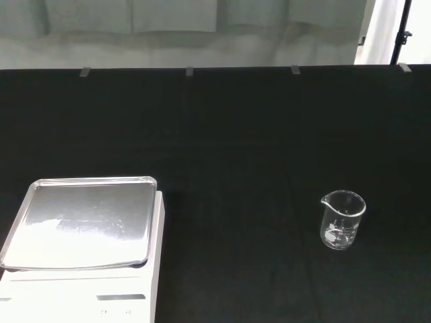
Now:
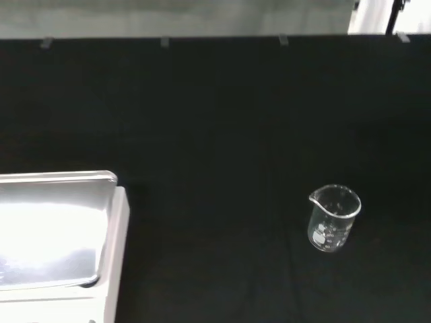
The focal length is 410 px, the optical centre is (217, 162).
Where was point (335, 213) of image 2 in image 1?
[344, 213]
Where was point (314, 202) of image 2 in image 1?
[326, 204]
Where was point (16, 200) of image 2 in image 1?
[73, 200]
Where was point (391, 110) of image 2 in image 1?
[394, 130]
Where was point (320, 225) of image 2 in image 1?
[331, 225]
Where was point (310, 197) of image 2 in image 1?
[322, 200]
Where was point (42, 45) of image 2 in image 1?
[81, 75]
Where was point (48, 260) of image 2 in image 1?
[103, 247]
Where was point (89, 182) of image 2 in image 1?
[133, 186]
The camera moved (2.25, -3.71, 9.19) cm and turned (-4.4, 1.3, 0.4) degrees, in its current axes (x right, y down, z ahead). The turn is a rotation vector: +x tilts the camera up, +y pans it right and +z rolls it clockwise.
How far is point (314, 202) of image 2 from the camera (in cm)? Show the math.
In image 1: (326, 204)
Lens distortion: small
With the camera's turn undone = (326, 204) rotated by (4.4, -1.3, -0.4) degrees = (316, 171)
Shift in y = 171 - 202 = -31 px
Pixels from centre = 171 - 162 = 9 px
Depth = (focal length * move down - pixels from centre * move ahead) / shift = (410 * (-3.71) - 9 * 9.19) / (-31) = (-1521.1 - 82.71) / (-31) = -1603.81 / (-31) = 51.7 cm
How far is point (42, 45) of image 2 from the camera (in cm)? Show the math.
In image 1: (81, 75)
Lens distortion: small
With the camera's turn undone = (81, 75) rotated by (4.4, -1.3, -0.4) degrees = (67, 42)
Shift in x = 67 - 42 = 25 px
Pixels from centre = 67 - 217 = -150 px
Depth = (focal length * move right - pixels from centre * move ahead) / shift = (410 * 2.25 - (-150) * 9.19) / 25 = (922.5 - (-1378.5)) / 25 = 2301 / 25 = 92.0 cm
